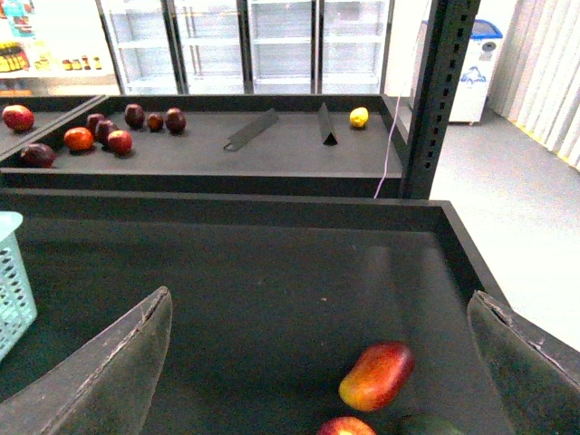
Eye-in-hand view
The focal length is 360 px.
how should the end effector move to reach the red fruit at column 383, row 367, relative to itself
right 11.3 centimeters; down 32.9 centimeters; forward 23.5 centimeters
